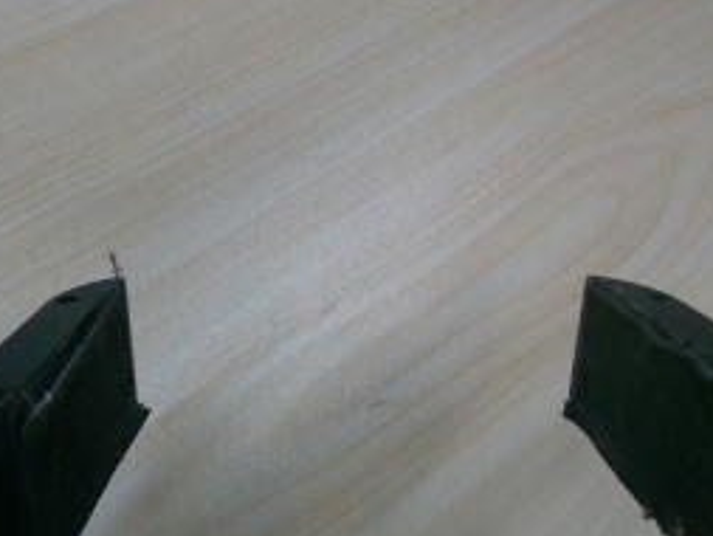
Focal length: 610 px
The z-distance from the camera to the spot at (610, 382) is 3 in.
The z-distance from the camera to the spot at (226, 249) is 6 in.
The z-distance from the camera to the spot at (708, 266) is 6 in.
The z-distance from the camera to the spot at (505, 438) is 5 in.
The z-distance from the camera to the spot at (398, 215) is 6 in.
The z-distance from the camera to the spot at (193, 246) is 5 in.
